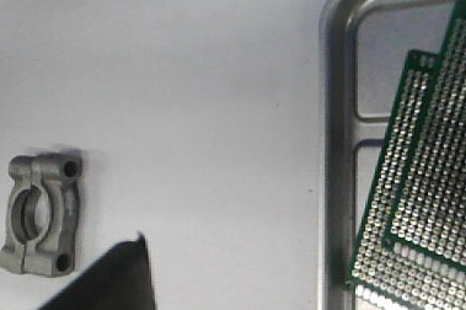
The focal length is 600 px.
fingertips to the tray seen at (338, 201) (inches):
3.3
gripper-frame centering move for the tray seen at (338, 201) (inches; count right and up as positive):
[0.3, -1.1]
